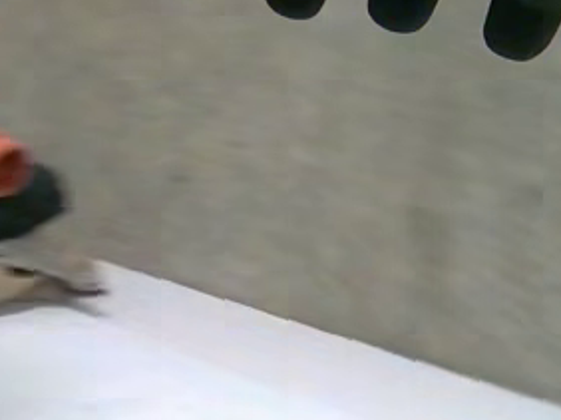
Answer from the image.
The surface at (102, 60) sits 0.79 meters from the camera.
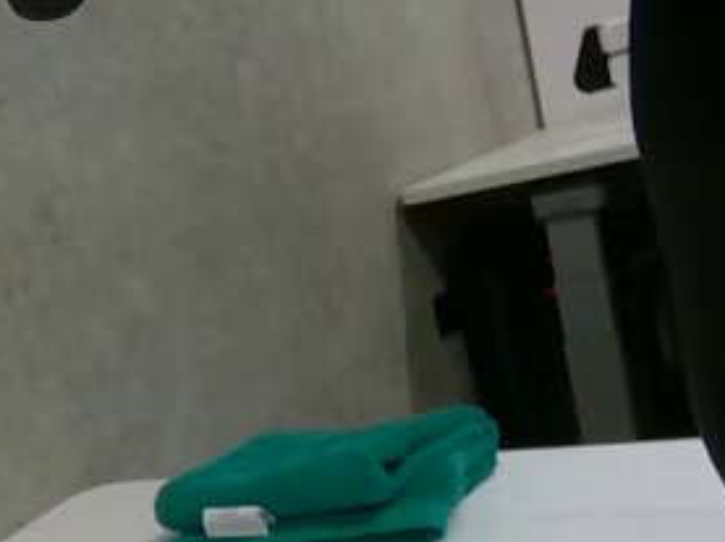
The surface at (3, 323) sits 0.93 meters from the camera.
